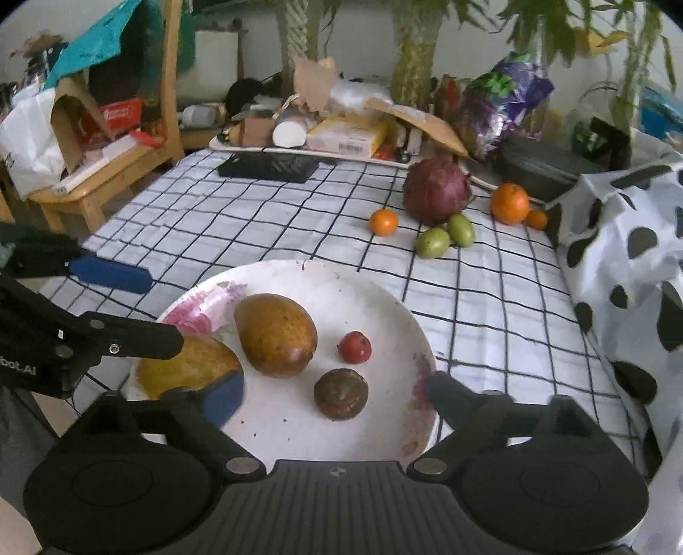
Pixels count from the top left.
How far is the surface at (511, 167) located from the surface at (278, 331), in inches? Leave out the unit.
15.3
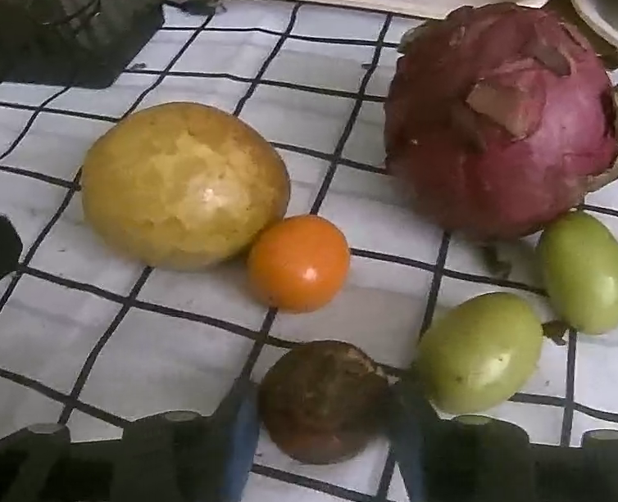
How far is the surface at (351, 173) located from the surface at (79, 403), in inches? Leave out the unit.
4.9
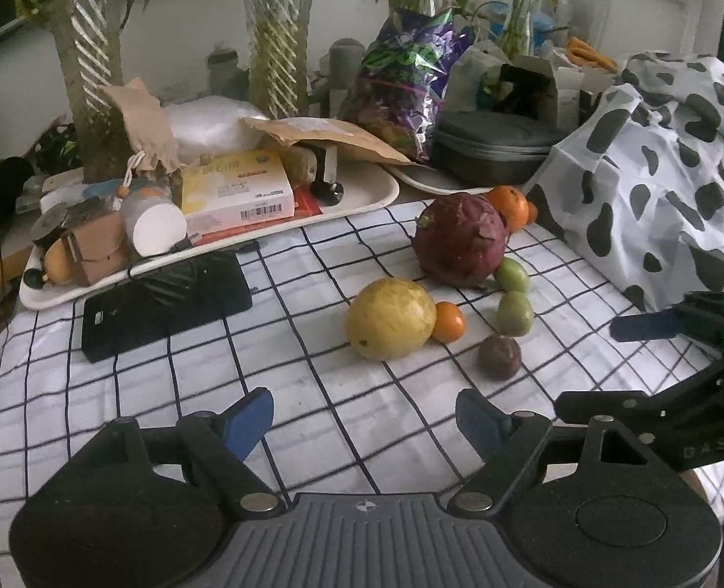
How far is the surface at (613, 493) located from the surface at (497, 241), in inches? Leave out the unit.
9.3
